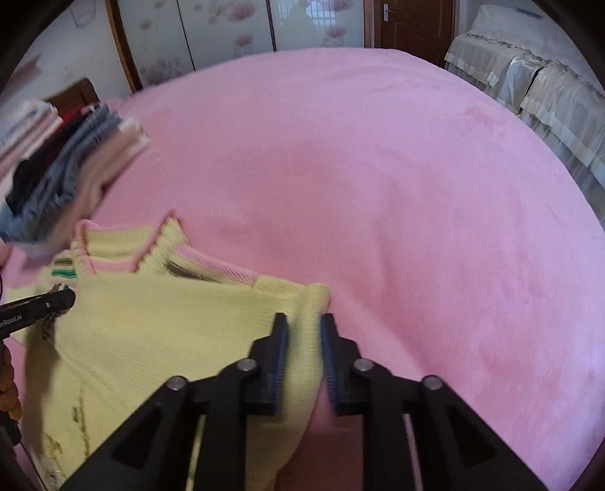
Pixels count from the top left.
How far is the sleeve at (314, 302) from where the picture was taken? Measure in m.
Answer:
0.113
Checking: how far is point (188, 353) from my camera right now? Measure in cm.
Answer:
10.1
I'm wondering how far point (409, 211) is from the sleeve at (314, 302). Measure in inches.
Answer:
4.1
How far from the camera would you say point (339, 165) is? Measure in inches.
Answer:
7.8
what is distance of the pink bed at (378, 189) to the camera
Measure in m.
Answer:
0.175
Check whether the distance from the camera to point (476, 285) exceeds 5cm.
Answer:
Yep.
